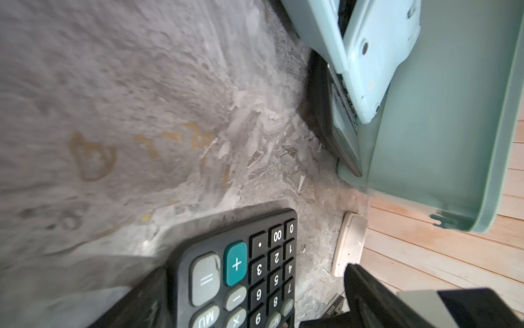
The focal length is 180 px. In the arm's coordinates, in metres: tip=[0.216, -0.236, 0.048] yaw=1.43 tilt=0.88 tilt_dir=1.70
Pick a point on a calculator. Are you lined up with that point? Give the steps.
Calculator: at (232, 269)
Spot straight below the gripper: (227, 250)
Gap right in the image: about 0.002 m
Gap up in the image: about -0.013 m
Image right, in the arm's axes = (cos(yaw), sin(yaw)) = (cos(1.43), sin(1.43)) = (0.140, 0.990)
Image up, in the arm's axes = (-sin(yaw), cos(yaw)) = (-0.990, 0.140)
Move = gap right * image right + gap up * image up = 0.002 * (0.140, 0.990) + (-0.013) * (-0.990, 0.140) = (0.013, 0.000) m
Target = tip + move = (0.216, -0.236) + (0.013, 0.000) = (0.229, -0.236) m
Length of the move = sqrt(0.013^2 + 0.000^2) = 0.013 m
Lined up (within 0.02 m)? 0.013 < 0.02, so yes
